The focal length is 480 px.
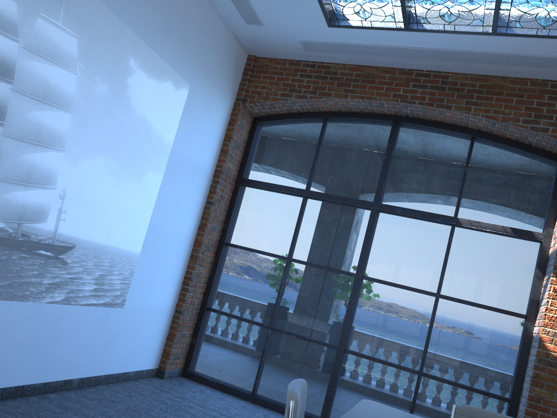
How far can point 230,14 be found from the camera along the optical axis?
5.14 m

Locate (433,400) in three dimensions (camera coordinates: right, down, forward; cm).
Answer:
(160, 177, 495)

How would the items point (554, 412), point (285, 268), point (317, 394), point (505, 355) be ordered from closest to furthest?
1. point (554, 412)
2. point (505, 355)
3. point (317, 394)
4. point (285, 268)

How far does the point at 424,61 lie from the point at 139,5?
9.44 feet

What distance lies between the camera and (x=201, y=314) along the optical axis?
5.91 meters

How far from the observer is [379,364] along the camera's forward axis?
520 cm

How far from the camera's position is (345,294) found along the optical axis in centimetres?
547

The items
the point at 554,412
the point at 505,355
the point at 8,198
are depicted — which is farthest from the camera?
the point at 505,355

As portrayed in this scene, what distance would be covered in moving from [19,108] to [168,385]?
3274 millimetres

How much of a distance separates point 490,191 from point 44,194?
432cm

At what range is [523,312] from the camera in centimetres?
485

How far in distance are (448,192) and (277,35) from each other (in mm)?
2563

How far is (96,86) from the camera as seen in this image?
12.6 feet

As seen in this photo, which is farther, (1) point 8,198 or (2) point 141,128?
(2) point 141,128

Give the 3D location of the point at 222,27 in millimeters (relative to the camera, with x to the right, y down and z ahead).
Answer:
(-616, -2218, 5329)

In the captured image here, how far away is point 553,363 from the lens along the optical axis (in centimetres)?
426

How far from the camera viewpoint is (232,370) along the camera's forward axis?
573cm

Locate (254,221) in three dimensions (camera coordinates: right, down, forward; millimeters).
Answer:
(-295, -87, 6019)

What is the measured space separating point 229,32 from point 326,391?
13.6 ft

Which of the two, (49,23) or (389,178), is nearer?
(49,23)

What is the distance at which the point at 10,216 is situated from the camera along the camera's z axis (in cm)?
337

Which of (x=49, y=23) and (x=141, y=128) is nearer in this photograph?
(x=49, y=23)

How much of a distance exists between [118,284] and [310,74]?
10.5ft
